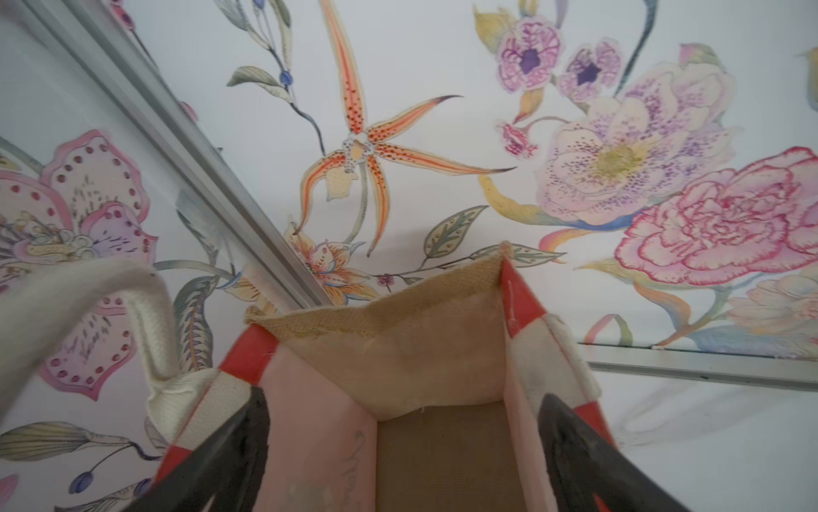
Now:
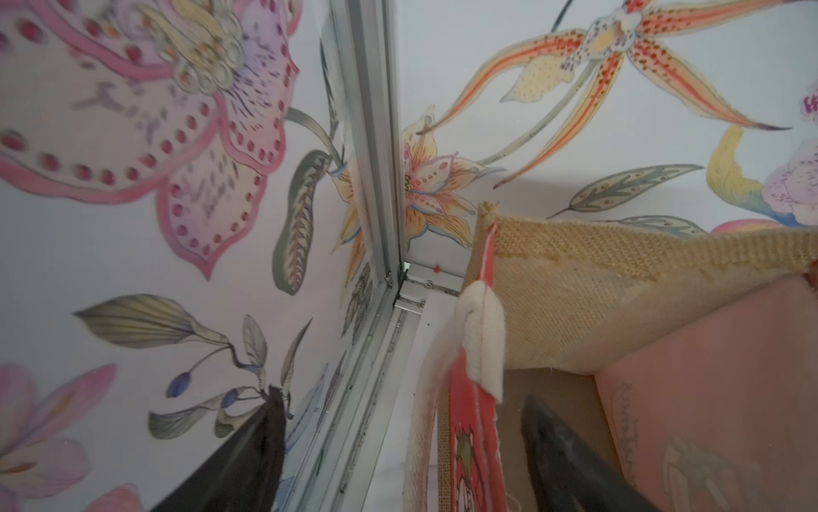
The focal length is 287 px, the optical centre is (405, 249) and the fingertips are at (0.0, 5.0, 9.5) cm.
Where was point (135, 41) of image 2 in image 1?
[3, 283]
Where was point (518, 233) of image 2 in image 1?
[277, 324]
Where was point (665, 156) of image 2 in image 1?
[457, 205]
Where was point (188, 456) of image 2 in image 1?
out of view
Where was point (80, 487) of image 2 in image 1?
out of view
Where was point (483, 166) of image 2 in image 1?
[349, 243]
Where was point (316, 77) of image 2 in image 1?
[180, 232]
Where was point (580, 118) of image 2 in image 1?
[382, 197]
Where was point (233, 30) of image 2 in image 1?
[84, 243]
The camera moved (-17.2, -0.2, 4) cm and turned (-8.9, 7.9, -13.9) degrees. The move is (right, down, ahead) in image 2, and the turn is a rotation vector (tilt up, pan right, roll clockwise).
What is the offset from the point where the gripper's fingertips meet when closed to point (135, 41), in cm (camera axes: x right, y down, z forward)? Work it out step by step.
Same point in image 1: (3, 283)
Lens distortion: small
With the camera's turn undone = (3, 283) rotated by (8.9, -7.9, 13.9) degrees = (-145, 111)
Disparity in x = -145 − 135 = -280 px
Pixels from centre = -145 − 405 = -550 px
Depth = (focal length × move right − pixels from centre × move ahead) / disparity = (287 × (-17.2) − (-550) × 4) / (-280) = (-4936.4 − (-2200)) / (-280) = -2736.4 / (-280) = 9.8 cm
Right of the camera ≈ -9.3 cm
Down from the camera ≈ -6.7 cm
Offset = (right, down, depth) − fingertips = (-9.3, -6.7, 9.8) − (0.0, 5.0, 9.5) = (-9.3, -11.7, 0.3) cm
Between the fingers? no
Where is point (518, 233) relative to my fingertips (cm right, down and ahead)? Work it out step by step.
Same point in image 1: (277, 324)
Lens distortion: small
With the camera's turn undone = (277, 324) rotated by (8.9, -7.9, 13.9) degrees = (220, 243)
Disparity in x = 220 − 518 = -298 px
Pixels from centre = 220 − 405 = -185 px
Depth = (focal length × move right − pixels from centre × move ahead) / disparity = (287 × (-17.2) − (-185) × 4) / (-298) = (-4936.4 − (-740)) / (-298) = -4196.4 / (-298) = 14.1 cm
Right of the camera = (x − centre x) × depth / focal length = (518 − 405) × 14.1 / 287 = 5.6 cm
Down from the camera = (y − centre y) × depth / focal length = (233 − 249) × 14.1 / 287 = -0.8 cm
Offset = (right, down, depth) − fingertips = (5.6, -0.8, 14.1) − (0.0, 5.0, 9.5) = (5.6, -5.8, 4.6) cm
Between the fingers? no
